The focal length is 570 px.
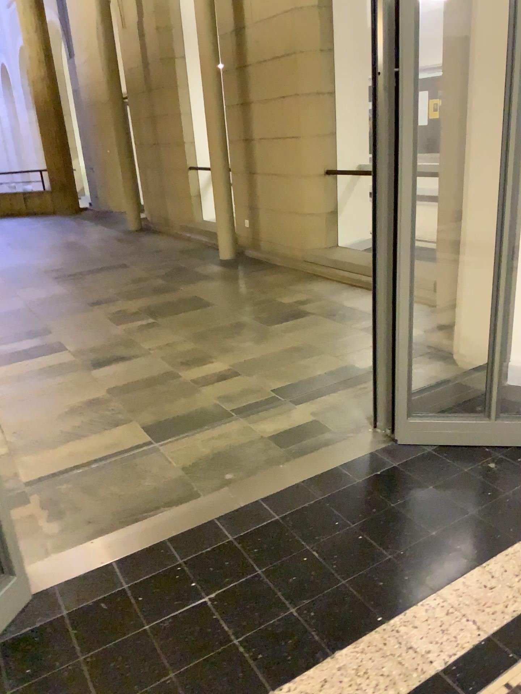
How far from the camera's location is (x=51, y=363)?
13.0 feet

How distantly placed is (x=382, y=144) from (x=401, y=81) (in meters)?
0.24

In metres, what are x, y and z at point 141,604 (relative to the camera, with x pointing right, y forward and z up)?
(-0.38, 1.83, -0.85)

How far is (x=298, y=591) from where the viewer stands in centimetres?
184

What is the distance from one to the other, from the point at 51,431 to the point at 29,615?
1.32 metres

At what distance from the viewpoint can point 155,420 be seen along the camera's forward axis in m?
3.05

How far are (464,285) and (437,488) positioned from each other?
130 centimetres

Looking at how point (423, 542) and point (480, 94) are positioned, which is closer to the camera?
point (423, 542)

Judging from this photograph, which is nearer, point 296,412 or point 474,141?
point 474,141

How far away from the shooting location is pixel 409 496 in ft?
7.40

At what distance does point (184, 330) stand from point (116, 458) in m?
1.80

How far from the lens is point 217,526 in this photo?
217 centimetres

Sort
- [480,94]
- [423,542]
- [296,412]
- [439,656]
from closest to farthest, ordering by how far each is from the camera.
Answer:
[439,656], [423,542], [480,94], [296,412]

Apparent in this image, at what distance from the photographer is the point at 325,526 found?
2.13 meters

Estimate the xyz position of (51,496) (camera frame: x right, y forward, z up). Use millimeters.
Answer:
(-883, 2434, -667)

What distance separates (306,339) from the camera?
4.05m

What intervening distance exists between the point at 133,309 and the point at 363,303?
1.98 m

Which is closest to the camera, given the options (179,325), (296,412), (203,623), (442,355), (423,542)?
(203,623)

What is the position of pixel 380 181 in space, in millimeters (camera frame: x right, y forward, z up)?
(498, 2363, 652)

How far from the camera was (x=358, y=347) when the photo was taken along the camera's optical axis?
3.82 m

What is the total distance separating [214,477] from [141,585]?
0.65 m

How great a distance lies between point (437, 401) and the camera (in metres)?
2.77

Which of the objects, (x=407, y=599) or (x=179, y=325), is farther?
(x=179, y=325)
